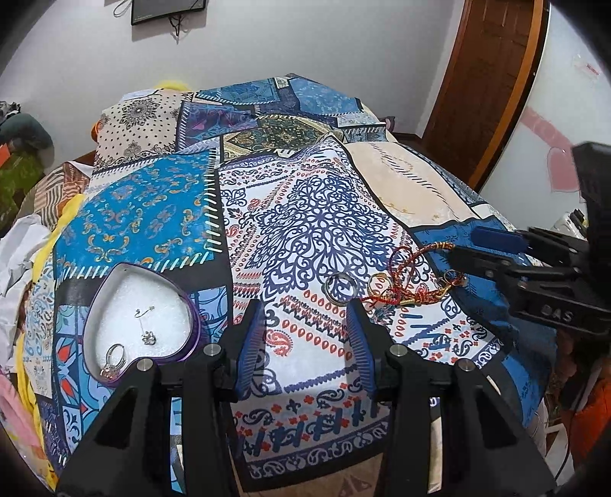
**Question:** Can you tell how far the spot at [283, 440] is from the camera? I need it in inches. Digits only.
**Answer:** 3.3

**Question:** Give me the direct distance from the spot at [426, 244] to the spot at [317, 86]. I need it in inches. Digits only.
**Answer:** 27.0

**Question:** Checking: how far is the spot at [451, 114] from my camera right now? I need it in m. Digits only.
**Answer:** 1.464

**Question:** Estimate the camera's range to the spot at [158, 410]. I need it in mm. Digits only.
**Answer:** 51

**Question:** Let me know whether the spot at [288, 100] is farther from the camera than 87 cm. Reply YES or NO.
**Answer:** NO

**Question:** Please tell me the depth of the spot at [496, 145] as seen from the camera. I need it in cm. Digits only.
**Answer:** 79.4

